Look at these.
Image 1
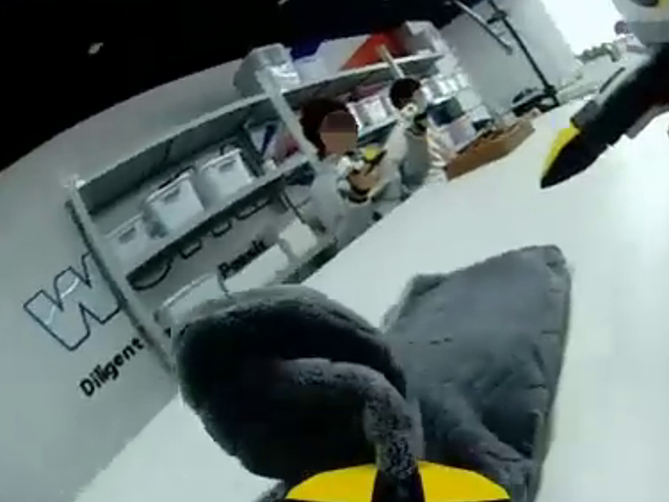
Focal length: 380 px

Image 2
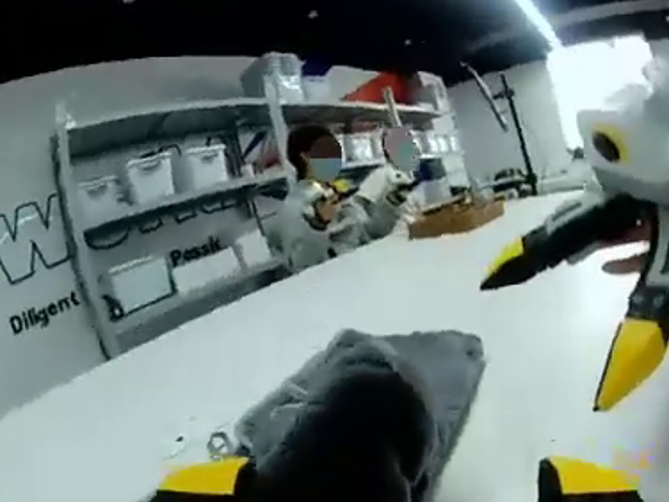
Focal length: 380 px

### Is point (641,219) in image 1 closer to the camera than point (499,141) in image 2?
Yes.

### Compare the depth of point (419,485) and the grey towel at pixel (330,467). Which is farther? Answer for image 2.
point (419,485)

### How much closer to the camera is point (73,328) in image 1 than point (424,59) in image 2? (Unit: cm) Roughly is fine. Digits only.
282

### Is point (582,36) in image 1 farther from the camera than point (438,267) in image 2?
Yes.

